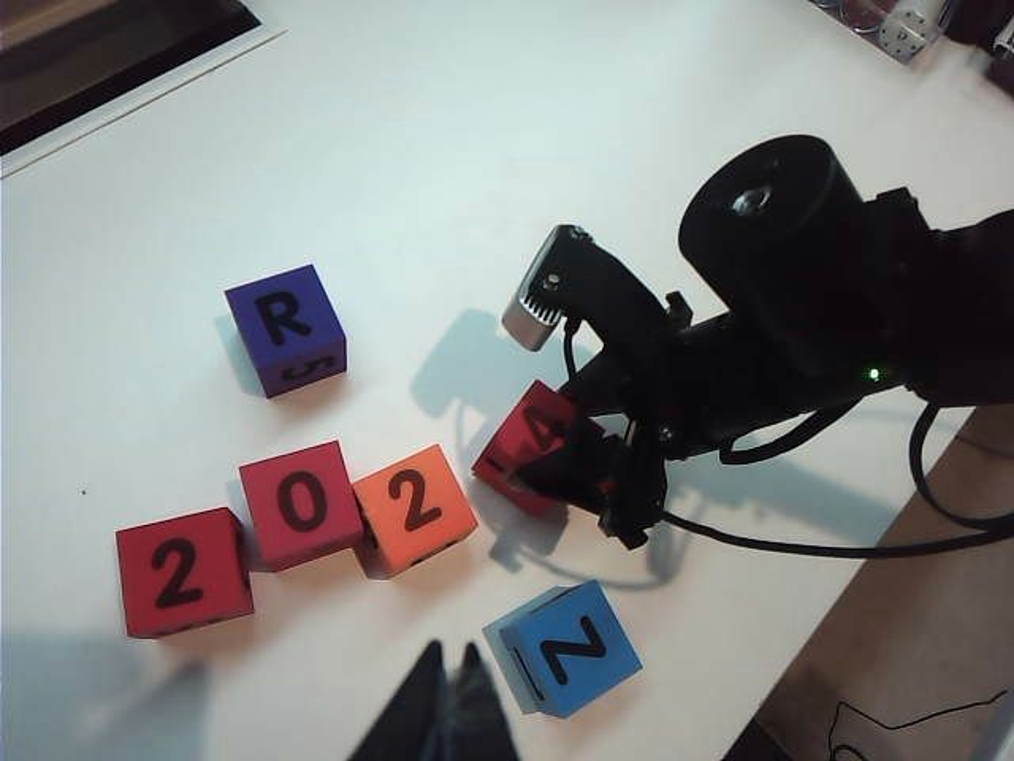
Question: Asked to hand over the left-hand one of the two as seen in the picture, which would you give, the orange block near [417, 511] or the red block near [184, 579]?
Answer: The red block.

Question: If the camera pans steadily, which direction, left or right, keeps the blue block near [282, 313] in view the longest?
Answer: Left.

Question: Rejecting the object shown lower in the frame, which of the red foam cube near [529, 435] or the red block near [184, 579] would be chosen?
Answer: The red foam cube.

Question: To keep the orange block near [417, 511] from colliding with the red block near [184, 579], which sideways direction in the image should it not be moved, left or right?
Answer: Left.

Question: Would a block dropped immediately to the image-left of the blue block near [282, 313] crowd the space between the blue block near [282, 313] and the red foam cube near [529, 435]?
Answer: No.

